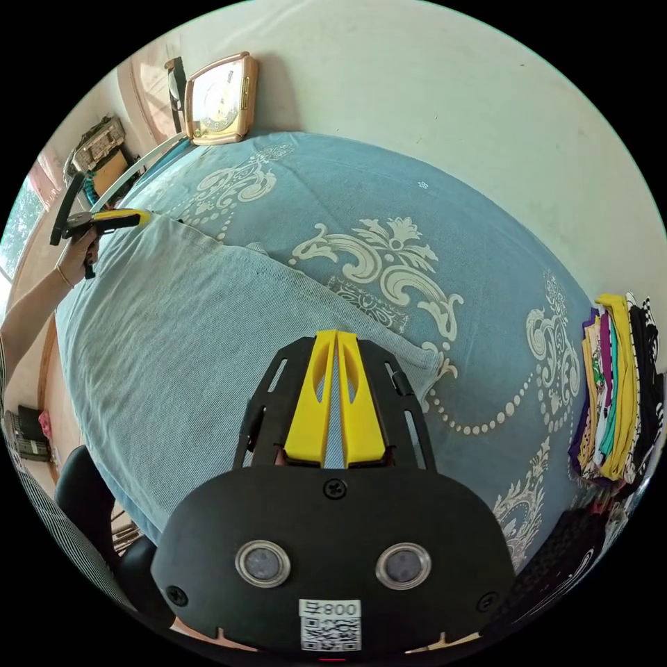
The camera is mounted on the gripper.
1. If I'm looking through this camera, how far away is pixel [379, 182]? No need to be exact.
approx. 28 cm
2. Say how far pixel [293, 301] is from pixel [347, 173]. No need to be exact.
approx. 30 cm
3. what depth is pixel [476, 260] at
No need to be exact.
approx. 24 cm
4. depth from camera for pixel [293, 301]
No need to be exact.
approx. 20 cm
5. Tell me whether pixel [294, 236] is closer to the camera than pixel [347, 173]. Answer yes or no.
yes
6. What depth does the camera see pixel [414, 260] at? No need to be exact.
approx. 24 cm
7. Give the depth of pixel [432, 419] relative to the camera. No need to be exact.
approx. 18 cm
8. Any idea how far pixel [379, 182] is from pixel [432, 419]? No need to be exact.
approx. 39 cm
